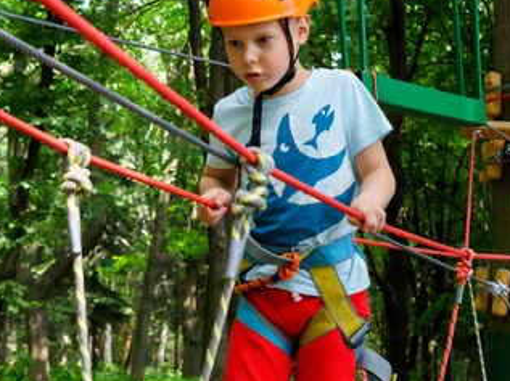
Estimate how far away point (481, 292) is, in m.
4.395
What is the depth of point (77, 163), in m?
1.932
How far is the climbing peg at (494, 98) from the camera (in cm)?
445.7
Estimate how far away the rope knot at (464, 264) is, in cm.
367.8
